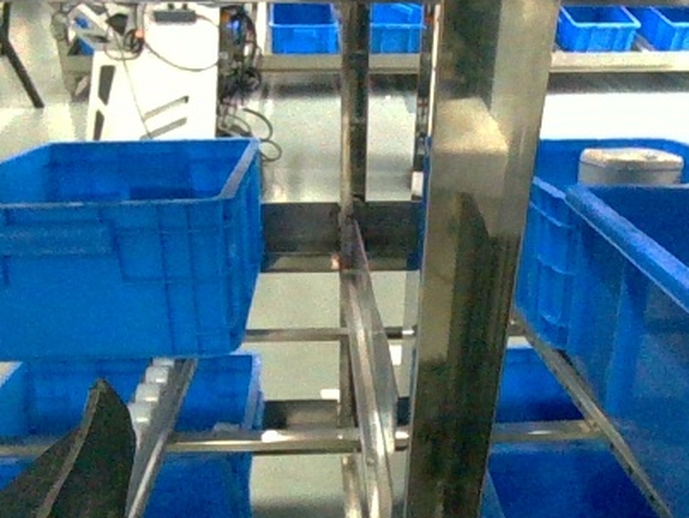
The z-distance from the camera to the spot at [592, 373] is 614 mm.
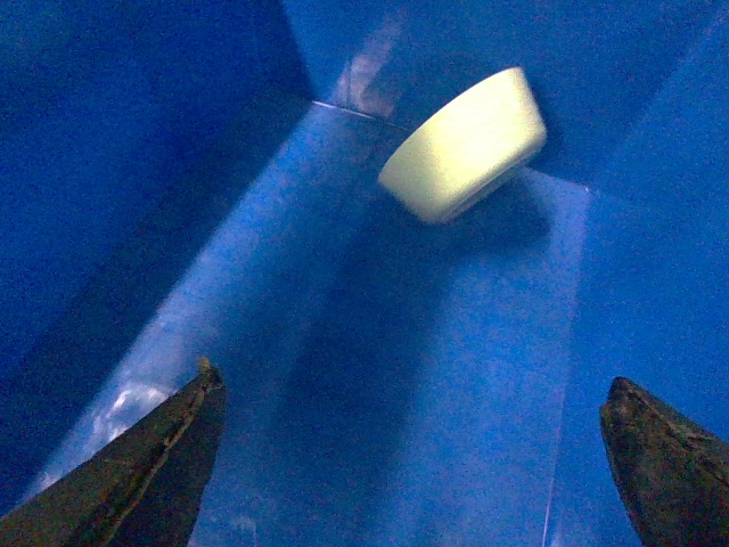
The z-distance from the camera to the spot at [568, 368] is 282 mm.
